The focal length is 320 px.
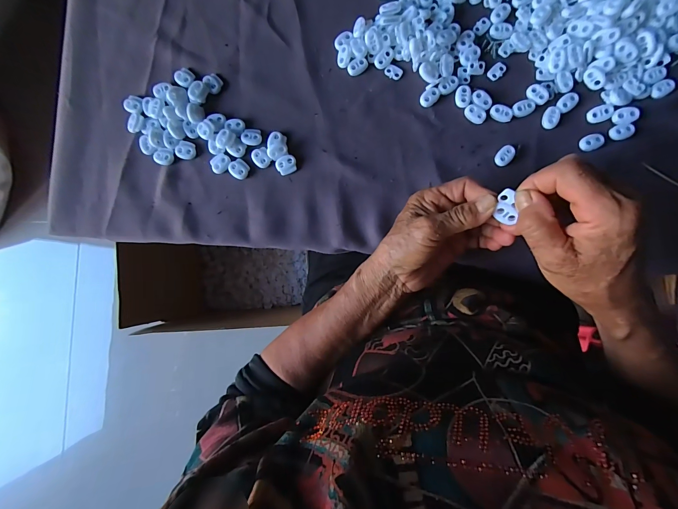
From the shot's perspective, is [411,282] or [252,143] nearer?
[411,282]

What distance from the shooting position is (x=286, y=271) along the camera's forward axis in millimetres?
843

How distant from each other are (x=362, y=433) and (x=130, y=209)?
1.091 feet

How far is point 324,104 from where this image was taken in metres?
0.341

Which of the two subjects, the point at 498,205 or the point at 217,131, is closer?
the point at 498,205

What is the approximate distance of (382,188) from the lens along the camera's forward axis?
1.092 feet

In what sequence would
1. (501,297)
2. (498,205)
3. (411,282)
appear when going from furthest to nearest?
(501,297)
(411,282)
(498,205)

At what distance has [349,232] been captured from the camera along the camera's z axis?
0.332 m

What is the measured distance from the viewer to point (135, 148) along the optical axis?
35.1cm

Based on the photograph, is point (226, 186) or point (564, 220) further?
point (226, 186)

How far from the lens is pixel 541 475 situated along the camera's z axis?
0.575 ft

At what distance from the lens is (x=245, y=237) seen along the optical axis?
13.52 inches

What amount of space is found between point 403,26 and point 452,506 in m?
0.397

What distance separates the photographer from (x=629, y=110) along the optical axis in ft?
1.014

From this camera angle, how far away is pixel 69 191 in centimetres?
35.7

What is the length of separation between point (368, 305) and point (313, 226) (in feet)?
0.348

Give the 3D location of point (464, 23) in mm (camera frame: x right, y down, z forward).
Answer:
(131, -241, 331)

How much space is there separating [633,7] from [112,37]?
0.537 metres

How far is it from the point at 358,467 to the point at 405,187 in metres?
0.250

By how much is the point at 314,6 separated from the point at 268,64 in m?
0.080

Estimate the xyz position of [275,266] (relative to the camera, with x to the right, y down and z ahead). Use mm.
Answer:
(-167, 32, 841)

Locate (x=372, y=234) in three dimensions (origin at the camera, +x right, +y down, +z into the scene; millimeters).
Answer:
(35, -21, 332)

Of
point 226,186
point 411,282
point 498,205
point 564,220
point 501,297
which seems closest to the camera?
point 564,220
